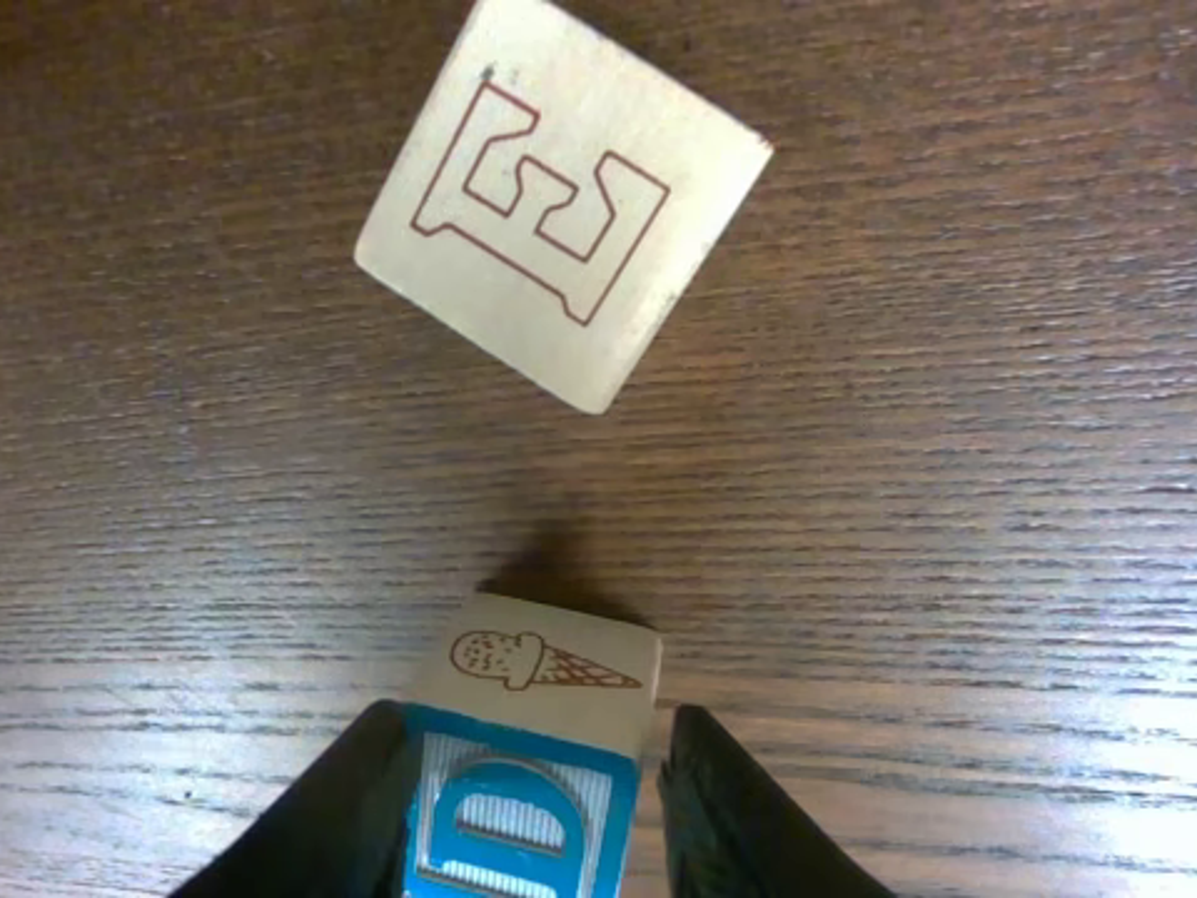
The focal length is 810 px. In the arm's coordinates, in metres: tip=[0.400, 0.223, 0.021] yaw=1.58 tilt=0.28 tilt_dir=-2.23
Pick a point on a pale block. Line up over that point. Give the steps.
Pale block: at (572, 178)
Going straight down, the gripper lands at: (532, 743)
Offset right in the image ≈ 0.005 m
Offset up in the image ≈ 0.063 m
Image right, in the arm's axes = (cos(yaw), sin(yaw)) = (cos(1.58), sin(1.58)) = (-0.009, 1.000)
Image up, in the arm's axes = (-sin(yaw), cos(yaw)) = (-1.000, -0.009)
Move = offset right × image right + offset up × image up = 0.005 × (-0.009, 1.000) + 0.063 × (-1.000, -0.009) = (-0.063, 0.004) m
New position = tip + move = (0.400, 0.223) + (-0.063, 0.004) = (0.337, 0.227) m
Distance to move = √((-0.063)² + 0.004²) = 0.063 m
Lined up to begin with (within 0.02 m)? 0.063 ≥ 0.02, so no
